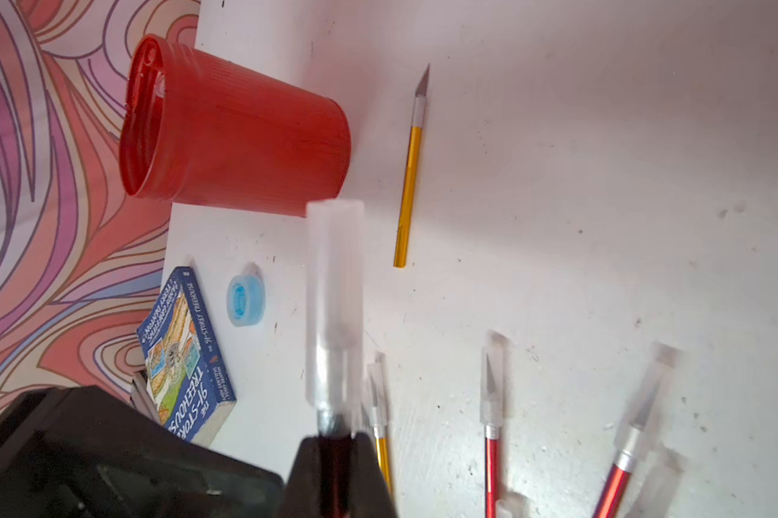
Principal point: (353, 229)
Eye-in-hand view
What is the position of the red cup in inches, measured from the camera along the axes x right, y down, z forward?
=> (-2.9, -2.2, 10.5)
